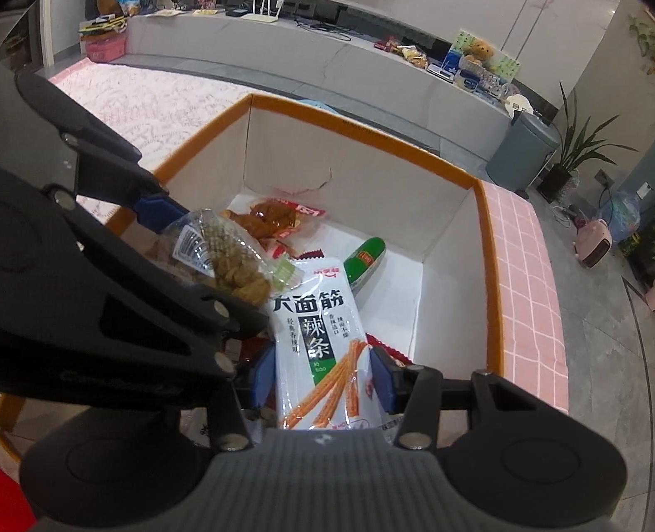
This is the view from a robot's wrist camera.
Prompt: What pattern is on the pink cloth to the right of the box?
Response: Checked

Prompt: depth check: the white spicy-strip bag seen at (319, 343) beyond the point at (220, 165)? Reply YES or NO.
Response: NO

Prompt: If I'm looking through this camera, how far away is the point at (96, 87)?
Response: Roughly 0.411 m from the viewpoint.

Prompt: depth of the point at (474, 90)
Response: Estimated at 1.306 m.

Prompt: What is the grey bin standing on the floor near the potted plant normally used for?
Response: Holding trash

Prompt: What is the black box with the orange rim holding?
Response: The box is white inside; it holds packaged snacks.

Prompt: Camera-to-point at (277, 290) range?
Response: It's 0.154 m away.

